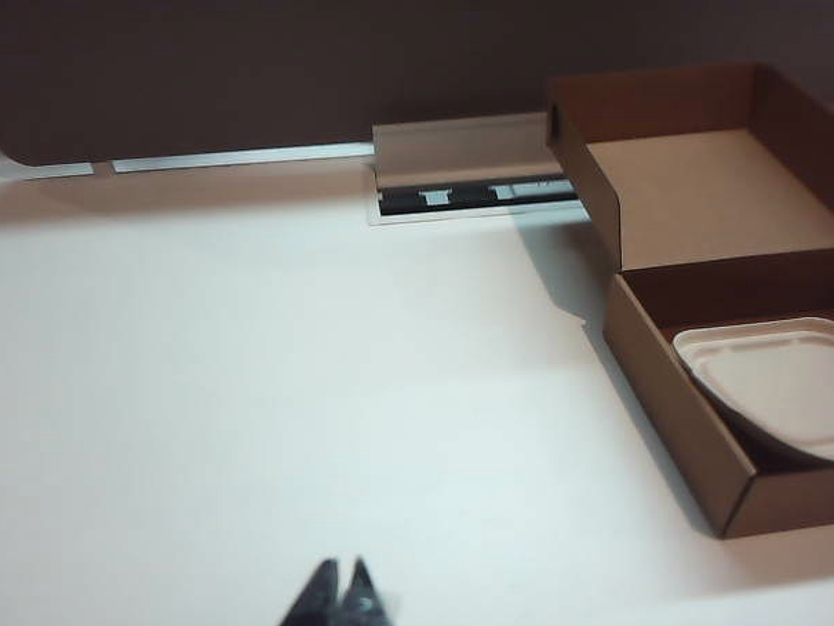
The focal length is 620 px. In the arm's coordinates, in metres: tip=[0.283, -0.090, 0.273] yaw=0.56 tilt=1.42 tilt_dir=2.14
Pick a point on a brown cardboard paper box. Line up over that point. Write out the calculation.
Brown cardboard paper box: at (669, 415)
Going straight down, the gripper lands: below the image
Error right in the image ≈ 0.170 m
Error up in the image ≈ 0.244 m
Image right, in the arm's axes = (cos(yaw), sin(yaw)) = (cos(0.56), sin(0.56)) = (0.847, 0.531)
Image up, in the arm's axes = (-sin(yaw), cos(yaw)) = (-0.531, 0.847)
Move = error right × image right + error up × image up = 0.170 × (0.847, 0.531) + 0.244 × (-0.531, 0.847) = (0.014, 0.297) m
Target = tip + move = (0.283, -0.090) + (0.014, 0.297) = (0.297, 0.207) m
Length of the move = √(0.014² + 0.297²) = 0.297 m
Lined up before moving (within 0.02 m)? 0.297 ≥ 0.02, so no
